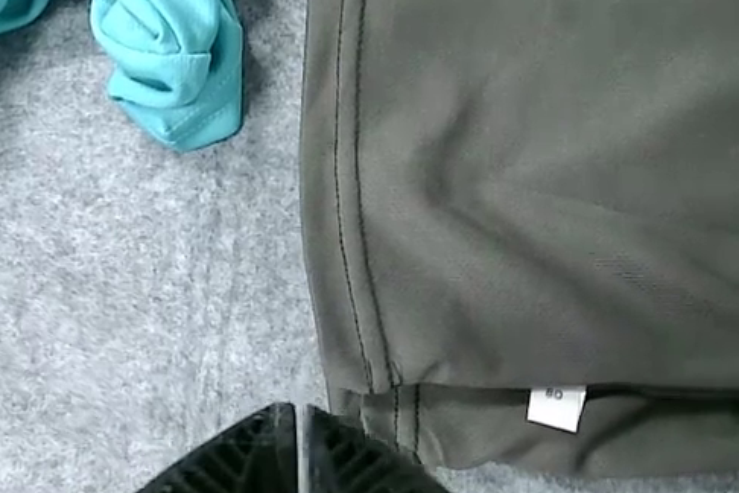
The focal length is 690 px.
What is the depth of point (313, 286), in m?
0.220
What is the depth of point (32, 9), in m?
0.240
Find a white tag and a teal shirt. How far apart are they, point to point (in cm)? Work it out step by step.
White tag: pixel (554, 405), depth ~ 21.1 cm
Teal shirt: pixel (164, 20), depth ~ 19.2 cm
Gap in the image plane ~ 15.8 cm
Depth gap = 21.1 - 19.2 = 1.9 cm
Total distance = sqrt(gap in the image plane**2 + depth gap**2) = sqrt(15.8**2 + 1.9**2) = 15.9 cm
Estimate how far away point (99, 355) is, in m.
0.236
